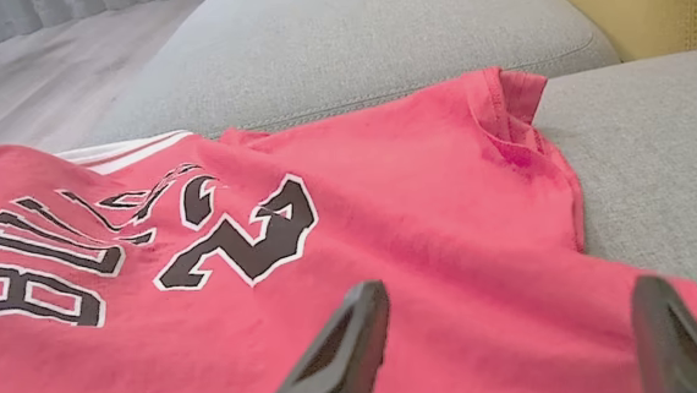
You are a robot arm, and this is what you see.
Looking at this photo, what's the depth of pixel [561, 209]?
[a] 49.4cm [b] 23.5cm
b
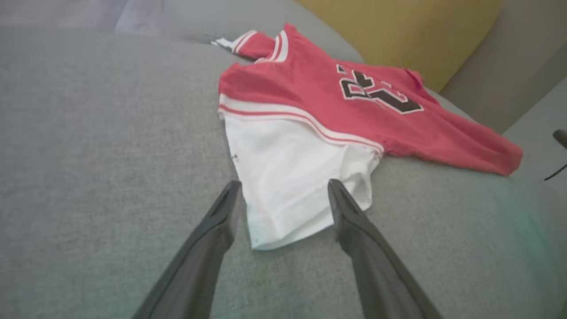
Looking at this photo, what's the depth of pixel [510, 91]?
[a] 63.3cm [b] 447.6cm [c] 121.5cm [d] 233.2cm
a
